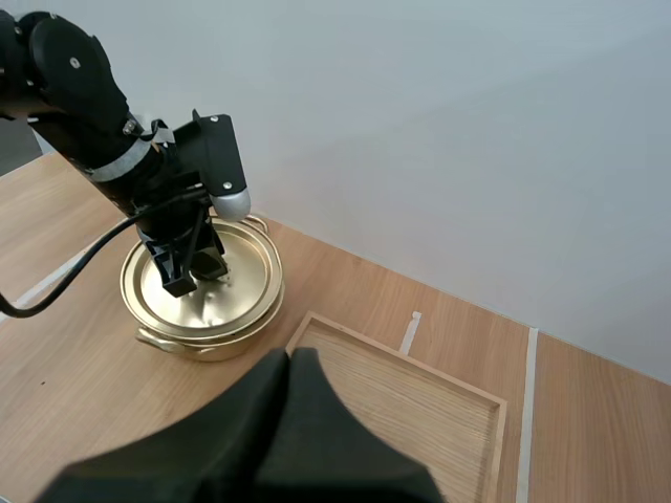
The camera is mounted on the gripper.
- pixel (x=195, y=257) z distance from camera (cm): 40.3
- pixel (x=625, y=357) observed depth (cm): 55.0
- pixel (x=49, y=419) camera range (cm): 40.0
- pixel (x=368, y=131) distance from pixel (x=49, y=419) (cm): 45.9
